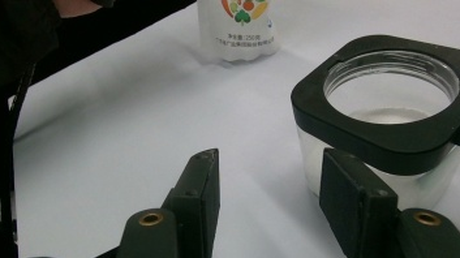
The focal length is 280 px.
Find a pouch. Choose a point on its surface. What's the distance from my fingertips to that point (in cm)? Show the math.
Where the fingertips would meet: pixel (270, 178), depth: about 11.2 cm
Pouch: pixel (240, 30), depth: about 30.1 cm
Forward = object depth - fingertip depth = 30.1 - 11.2 = 18.9 cm
Right of the fingertips: about -1.7 cm
Down from the fingertips: about -14.3 cm
Distance = sqrt(forward^2 + right^2 + down^2) = sqrt(18.9^2 + (-1.7)^2 + (-14.3)^2) = 23.8 cm
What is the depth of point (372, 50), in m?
0.151
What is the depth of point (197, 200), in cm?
7.4
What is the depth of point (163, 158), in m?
0.257
